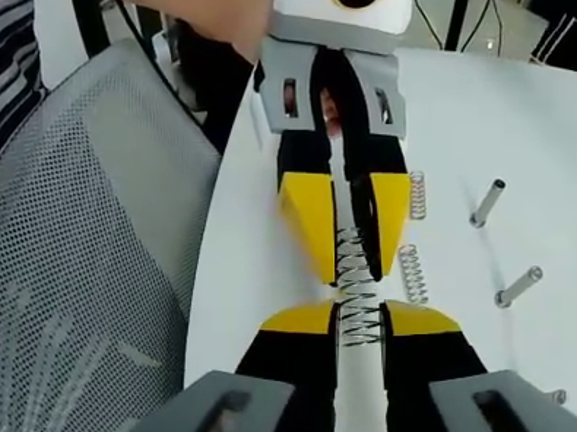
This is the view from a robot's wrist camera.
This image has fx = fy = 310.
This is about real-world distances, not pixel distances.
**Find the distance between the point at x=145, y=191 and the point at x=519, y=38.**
3589 mm.

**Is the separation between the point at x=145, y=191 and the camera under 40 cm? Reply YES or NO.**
YES.

